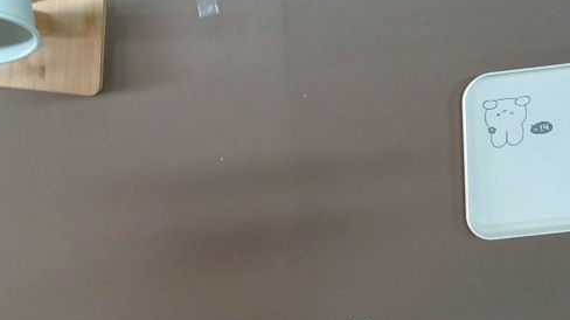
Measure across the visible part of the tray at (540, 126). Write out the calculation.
Physical size ≈ 21.8 cm
Edge pixels: (538, 68), (544, 233)
Size in the image = sqrt((544 - 538)^2 + (233 - 68)^2) = 165 px
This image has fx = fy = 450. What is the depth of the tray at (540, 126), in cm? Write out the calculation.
Distance from the camera = focal length * physical size / size in the image = 450 * 21.8 / 165 = 59.5 cm
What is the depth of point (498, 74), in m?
0.56
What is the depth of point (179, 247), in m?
0.62
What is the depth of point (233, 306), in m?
0.64
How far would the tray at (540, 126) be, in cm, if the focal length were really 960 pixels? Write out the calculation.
Distance from the camera = focal length * physical size / size in the image = 960 * 21.8 / 165 = 126.8 cm
